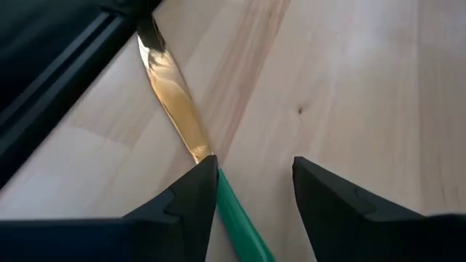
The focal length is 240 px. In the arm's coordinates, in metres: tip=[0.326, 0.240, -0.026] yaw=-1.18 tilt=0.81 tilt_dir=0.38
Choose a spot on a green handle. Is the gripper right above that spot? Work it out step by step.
Green handle: at (237, 219)
Going straight down, the gripper lands at: (254, 170)
Gap right in the image ≈ -0.008 m
Gap up in the image ≈ -0.023 m
Image right, in the arm's axes = (cos(yaw), sin(yaw)) = (cos(-1.18), sin(-1.18)) = (0.381, -0.925)
Image up, in the arm's axes = (-sin(yaw), cos(yaw)) = (0.925, 0.381)
Move = gap right × image right + gap up × image up = -0.008 × (0.381, -0.925) + (-0.023) × (0.925, 0.381) = (-0.024, -0.001) m
Goal = tip + move = (0.326, 0.240) + (-0.024, -0.001) = (0.302, 0.239) m
Distance to move = √((-0.024)² + (-0.001)²) = 0.024 m
Lined up (within 0.02 m)? 0.024 ≥ 0.02, so no
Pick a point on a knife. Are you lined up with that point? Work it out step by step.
Knife: at (171, 95)
Going straight down, the gripper lands at: (254, 170)
Gap right in the image ≈ -0.039 m
Gap up in the image ≈ 0.030 m
Image right, in the arm's axes = (cos(yaw), sin(yaw)) = (cos(-1.18), sin(-1.18)) = (0.381, -0.925)
Image up, in the arm's axes = (-sin(yaw), cos(yaw)) = (0.925, 0.381)
Move = gap right × image right + gap up × image up = -0.039 × (0.381, -0.925) + 0.030 × (0.925, 0.381) = (0.013, 0.048) m
Goal = tip + move = (0.326, 0.240) + (0.013, 0.048) = (0.339, 0.288) m
Distance to move = √(0.013² + 0.048²) = 0.050 m
Lined up (within 0.02 m)? 0.050 ≥ 0.02, so no
